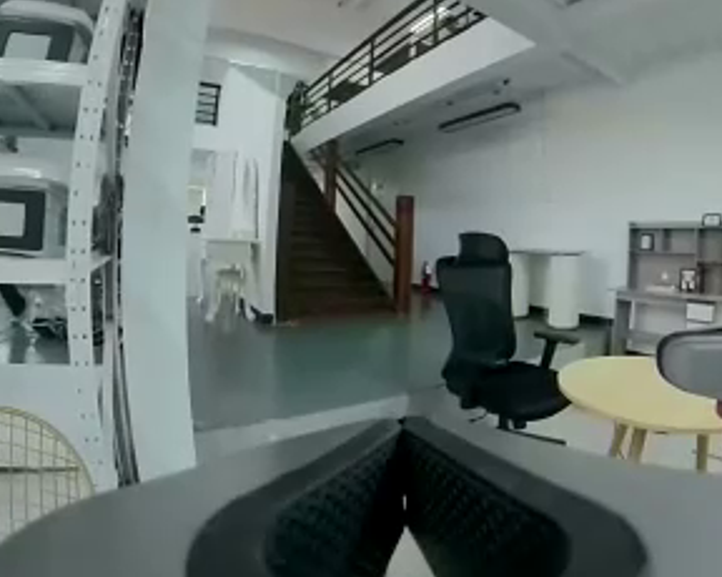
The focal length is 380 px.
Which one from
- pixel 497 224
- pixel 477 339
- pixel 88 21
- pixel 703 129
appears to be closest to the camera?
pixel 88 21

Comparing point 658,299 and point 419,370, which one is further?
point 658,299

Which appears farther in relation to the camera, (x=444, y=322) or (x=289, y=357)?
(x=444, y=322)

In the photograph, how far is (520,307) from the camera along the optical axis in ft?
12.730

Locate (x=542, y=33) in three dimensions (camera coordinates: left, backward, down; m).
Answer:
(-1.319, -2.190, -1.836)

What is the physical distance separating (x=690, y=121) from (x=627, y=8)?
1.353 meters

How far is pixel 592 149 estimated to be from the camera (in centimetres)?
323.4

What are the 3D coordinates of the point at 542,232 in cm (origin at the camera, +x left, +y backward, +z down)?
(-199.5, -385.4, -58.6)

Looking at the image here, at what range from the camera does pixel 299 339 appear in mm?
2972

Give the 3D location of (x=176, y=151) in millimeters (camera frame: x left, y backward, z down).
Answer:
(633, -1172, -445)

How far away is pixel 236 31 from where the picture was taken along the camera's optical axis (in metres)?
6.176

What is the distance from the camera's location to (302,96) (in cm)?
720.1

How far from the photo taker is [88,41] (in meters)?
0.748

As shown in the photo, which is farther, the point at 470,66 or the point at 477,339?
the point at 470,66

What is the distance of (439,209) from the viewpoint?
5258mm

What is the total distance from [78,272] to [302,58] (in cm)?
809.5

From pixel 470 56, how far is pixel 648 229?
2294mm

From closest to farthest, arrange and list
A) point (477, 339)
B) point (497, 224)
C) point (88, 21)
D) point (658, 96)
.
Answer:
1. point (88, 21)
2. point (477, 339)
3. point (658, 96)
4. point (497, 224)

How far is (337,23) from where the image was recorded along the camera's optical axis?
6.973m

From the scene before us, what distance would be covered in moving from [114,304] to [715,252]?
3.903m

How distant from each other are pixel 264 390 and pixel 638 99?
3.927m

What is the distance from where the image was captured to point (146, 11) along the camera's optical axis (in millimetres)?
1042

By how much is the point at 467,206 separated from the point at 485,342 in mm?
3324
